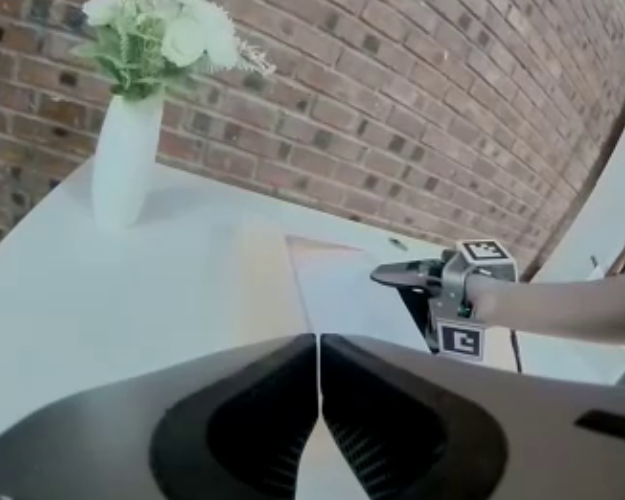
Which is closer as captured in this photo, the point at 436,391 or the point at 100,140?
the point at 436,391

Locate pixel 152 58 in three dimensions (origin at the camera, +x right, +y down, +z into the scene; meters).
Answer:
(-0.155, -0.174, 0.214)

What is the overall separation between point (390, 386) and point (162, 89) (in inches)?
14.15

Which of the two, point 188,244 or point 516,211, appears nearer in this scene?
point 188,244

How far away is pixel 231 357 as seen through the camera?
0.310 feet

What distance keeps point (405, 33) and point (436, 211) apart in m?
0.545

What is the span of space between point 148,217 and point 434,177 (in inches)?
28.91

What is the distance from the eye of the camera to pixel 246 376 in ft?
0.268

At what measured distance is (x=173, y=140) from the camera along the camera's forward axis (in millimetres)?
537

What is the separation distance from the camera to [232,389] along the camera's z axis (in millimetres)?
74

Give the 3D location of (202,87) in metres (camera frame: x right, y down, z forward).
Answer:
(-0.221, -0.312, 0.488)

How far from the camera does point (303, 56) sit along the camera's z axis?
499mm

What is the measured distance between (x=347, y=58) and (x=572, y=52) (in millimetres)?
872

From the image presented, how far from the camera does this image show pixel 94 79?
416 mm

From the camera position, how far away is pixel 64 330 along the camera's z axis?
23.0 centimetres

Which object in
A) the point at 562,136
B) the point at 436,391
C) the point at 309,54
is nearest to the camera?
the point at 436,391

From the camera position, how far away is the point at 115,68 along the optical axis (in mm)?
225

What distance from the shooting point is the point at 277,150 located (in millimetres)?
613

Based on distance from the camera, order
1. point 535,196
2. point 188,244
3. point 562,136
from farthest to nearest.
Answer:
point 535,196 → point 562,136 → point 188,244

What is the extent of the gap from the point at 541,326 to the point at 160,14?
1.616 ft

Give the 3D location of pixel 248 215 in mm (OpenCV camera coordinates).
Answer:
(-126, -66, 558)

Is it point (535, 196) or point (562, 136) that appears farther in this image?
point (535, 196)

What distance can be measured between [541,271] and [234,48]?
173.6 cm
